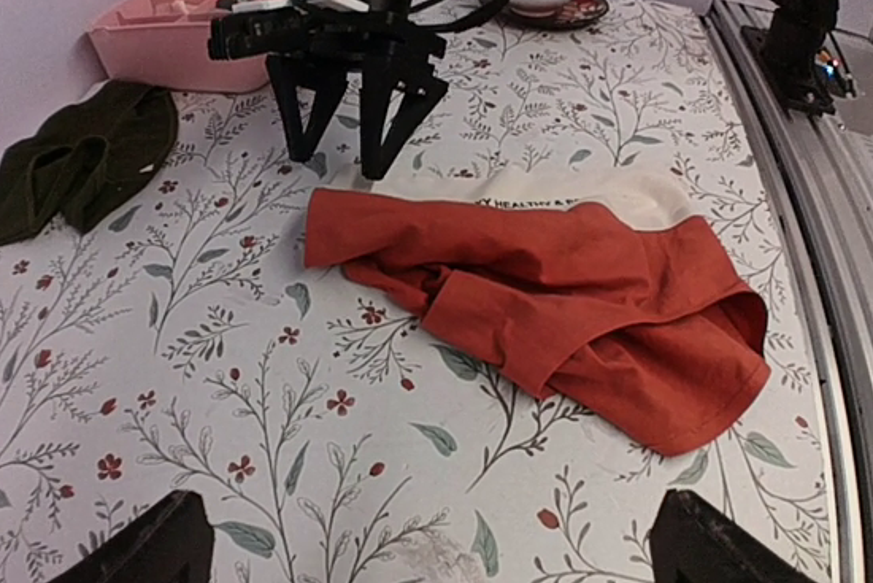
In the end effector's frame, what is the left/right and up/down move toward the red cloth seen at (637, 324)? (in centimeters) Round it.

11 cm to the right; 6 cm down

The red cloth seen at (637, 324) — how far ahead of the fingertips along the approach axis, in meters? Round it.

~0.16 m

